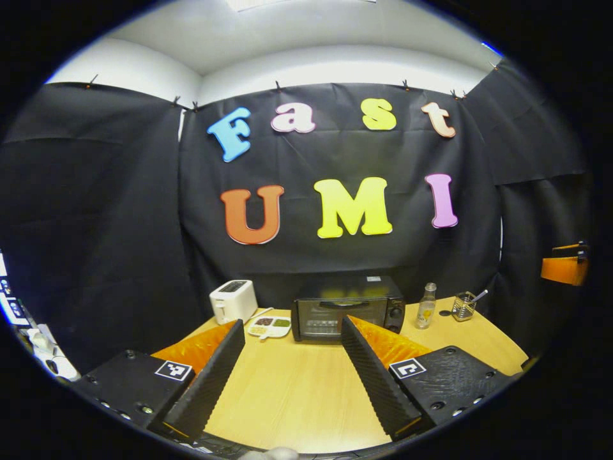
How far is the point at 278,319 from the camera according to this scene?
69.8 centimetres

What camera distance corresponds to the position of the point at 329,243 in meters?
0.842

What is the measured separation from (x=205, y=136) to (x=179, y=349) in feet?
3.713

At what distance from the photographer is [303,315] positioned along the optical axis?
0.525 m

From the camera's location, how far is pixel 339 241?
83.8 cm

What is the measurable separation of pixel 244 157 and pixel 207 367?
3.170ft

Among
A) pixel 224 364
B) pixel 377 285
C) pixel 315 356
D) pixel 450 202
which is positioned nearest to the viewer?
pixel 224 364

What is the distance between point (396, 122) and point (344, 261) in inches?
32.06

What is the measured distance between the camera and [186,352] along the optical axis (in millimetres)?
78

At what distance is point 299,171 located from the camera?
0.866m

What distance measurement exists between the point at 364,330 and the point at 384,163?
2.885 ft

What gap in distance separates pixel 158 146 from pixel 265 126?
21.37 inches

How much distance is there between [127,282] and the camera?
55.2 centimetres

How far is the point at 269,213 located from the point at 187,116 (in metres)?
0.837

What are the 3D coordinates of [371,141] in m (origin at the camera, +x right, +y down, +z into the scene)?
(0.307, -0.463, 0.829)

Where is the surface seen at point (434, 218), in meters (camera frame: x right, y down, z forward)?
(0.575, -0.063, 0.785)

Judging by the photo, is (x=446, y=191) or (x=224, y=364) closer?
(x=224, y=364)

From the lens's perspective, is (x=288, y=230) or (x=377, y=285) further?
(x=288, y=230)

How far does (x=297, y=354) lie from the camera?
481 mm

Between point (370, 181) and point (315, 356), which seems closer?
point (315, 356)

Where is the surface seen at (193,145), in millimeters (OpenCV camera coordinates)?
(-570, -501, 849)

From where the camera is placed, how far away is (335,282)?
63.2 cm

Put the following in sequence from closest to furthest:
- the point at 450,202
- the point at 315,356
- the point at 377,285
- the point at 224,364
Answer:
1. the point at 224,364
2. the point at 315,356
3. the point at 377,285
4. the point at 450,202
